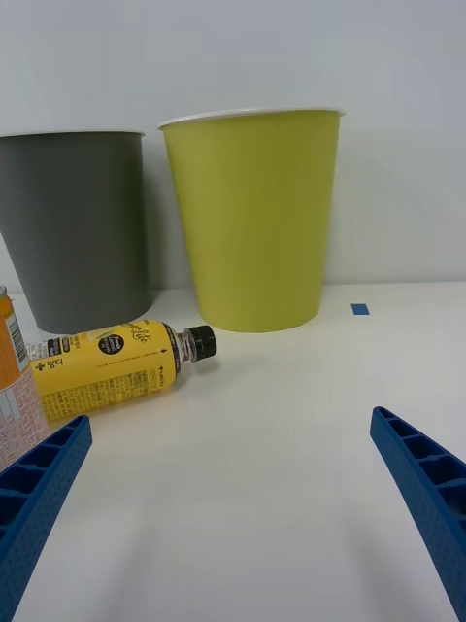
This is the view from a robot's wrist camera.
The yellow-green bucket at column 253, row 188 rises 22.7cm from the table.
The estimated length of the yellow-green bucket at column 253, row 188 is 23.3cm.
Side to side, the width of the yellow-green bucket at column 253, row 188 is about 16.6cm.
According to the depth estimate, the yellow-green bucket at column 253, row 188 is 38.1cm from the camera.
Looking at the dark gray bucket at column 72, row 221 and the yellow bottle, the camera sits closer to the yellow bottle.
